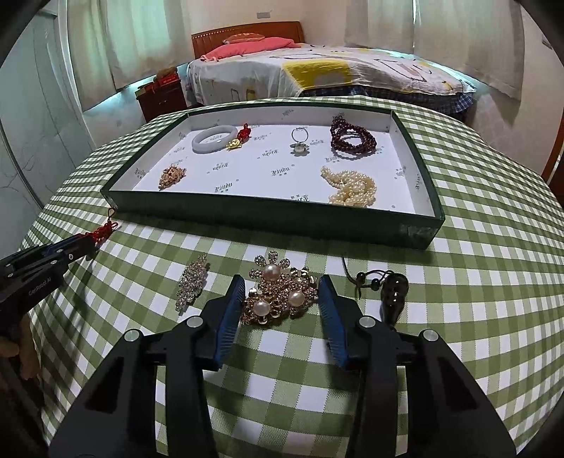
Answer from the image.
Could you work out the distance between the pearl-and-gold brooch seen at (279, 294) and the green tray seen at (268, 215)? Use centimeters. Return JSON.
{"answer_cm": 5.7}
Camera-to-green tray seen at (268, 215) range? Use centimeters. Return JSON.
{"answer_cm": 14.9}
what is distance of the pearl-and-gold brooch seen at (279, 294) to the camera
Use centimeters. Return JSON.
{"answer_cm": 11.6}
Report the point-to-point distance between the spot at (255, 134) and the spot at (432, 88). Use centimeters. Return JSON.
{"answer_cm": 101.7}
How far does the spot at (423, 165) lie from the point of view of this shot? Use centimeters. Return JSON.
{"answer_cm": 15.3}
Find the distance between the spot at (272, 267) and the camera. Use centimeters. Return JSON.
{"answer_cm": 11.8}
Camera distance of the spot at (271, 166)? Use centimeters. Return JSON.
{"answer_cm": 22.5}
Roughly how far is the spot at (446, 336) from the spot at (304, 143) in the actual scene? Use centimeters. Return JSON.
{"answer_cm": 24.7}
